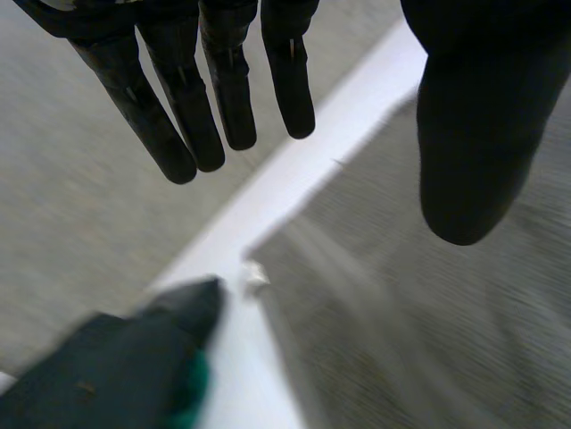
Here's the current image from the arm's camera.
The actual distance between point <85, 93> and the towel at <427, 323> is close to 0.617 m.
Looking through the camera, point <64, 54> is about 0.553 m away.
The towel at <427, 323> lies at roughly 0.223 m from the camera.
The vector from point <96, 143> to point <92, 303> has a length of 0.291 m.
Subtracting the depth of point <439, 306> from that of point <85, 93> gives 0.353 m.
The z-distance from the camera to point <92, 303> is 0.643 m.
